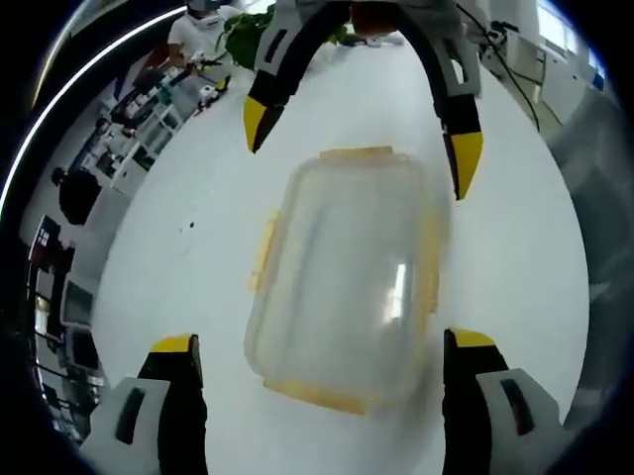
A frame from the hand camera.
Question: distance from camera to the point at column 202, row 271, in cm? Roughly is fine. Format: JSON
Answer: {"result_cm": 25}

Question: Check whether the white counter at column 198, row 257 lies at a greater depth than the point at column 265, row 363. Format: JSON
Answer: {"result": true}

Question: Camera-to-point at column 459, row 244 range, in cm? Roughly is fine. Format: JSON
Answer: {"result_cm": 17}

Question: Is the point at column 410, row 125 nearer than 33 cm to the camera or not? Format: JSON
Answer: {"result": true}

Question: Distance from camera to the point at column 204, row 272: does it exceed 16 cm? Format: JSON
Answer: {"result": true}

Question: What's the distance to the point at column 255, row 238 from the camera position, in cm? Roughly is fine. Format: JSON
Answer: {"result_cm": 25}

